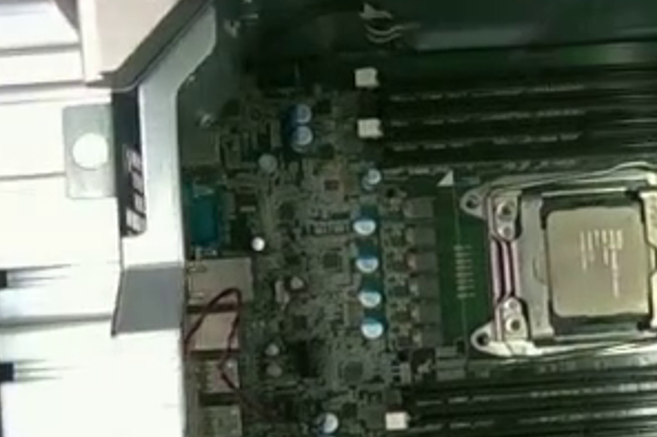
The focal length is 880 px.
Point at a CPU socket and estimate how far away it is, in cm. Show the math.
Location: (589, 262)
Edges: (581, 174), (596, 353)
Size in pixels = √((596 - 581)² + (353 - 174)²) = 180 px
Actual size ≈ 7.3 cm
Depth = focal length × actual size / size in pixels = 880 × 7.3 / 180 = 35.7 cm
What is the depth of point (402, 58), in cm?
35.9
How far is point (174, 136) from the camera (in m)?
0.223
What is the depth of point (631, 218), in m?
0.354
